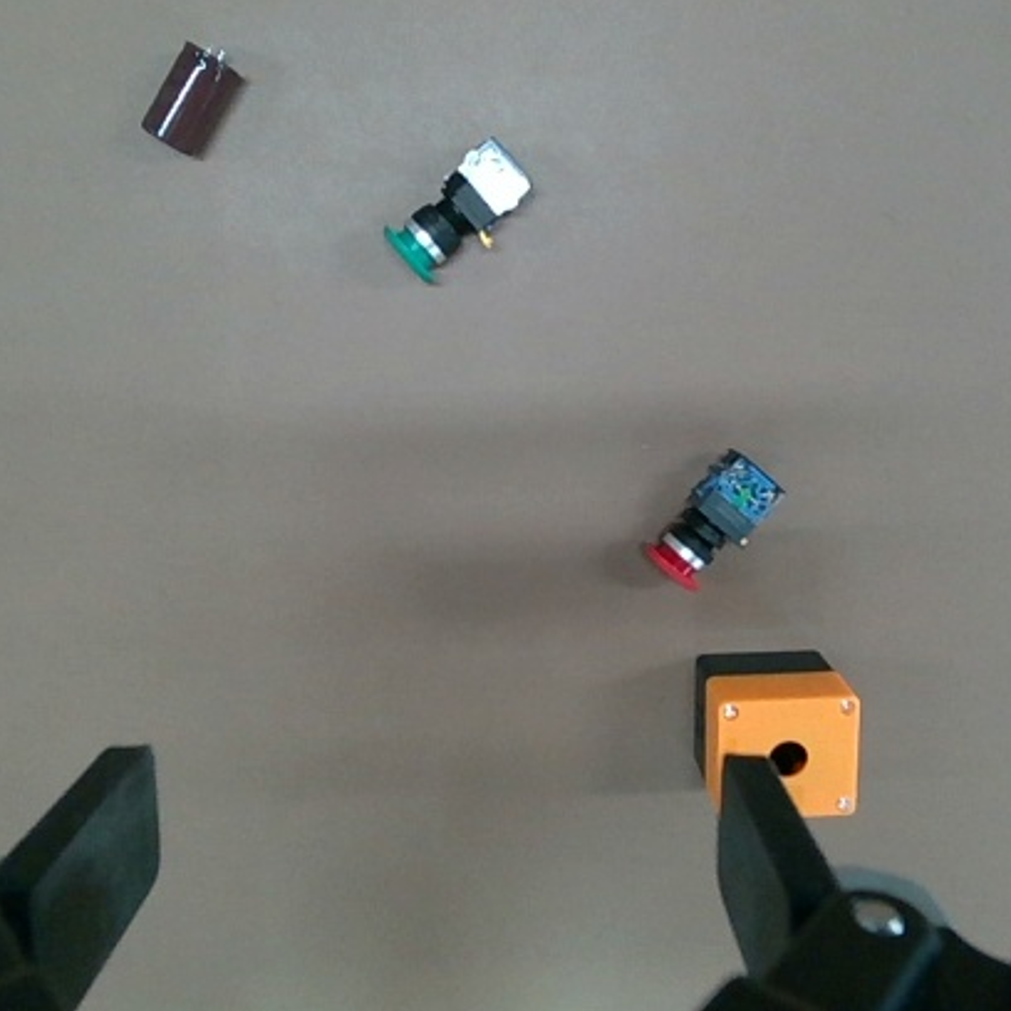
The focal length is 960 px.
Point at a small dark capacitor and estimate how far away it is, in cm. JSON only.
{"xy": [196, 92], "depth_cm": 49.1}
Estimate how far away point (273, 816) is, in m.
0.593
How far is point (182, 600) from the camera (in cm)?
56.7
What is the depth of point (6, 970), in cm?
9.8
